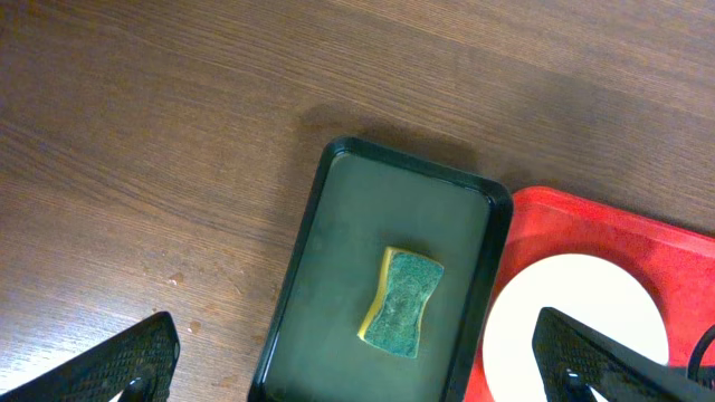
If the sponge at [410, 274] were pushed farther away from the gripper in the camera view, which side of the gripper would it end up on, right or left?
right
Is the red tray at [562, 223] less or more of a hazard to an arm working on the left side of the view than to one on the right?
less
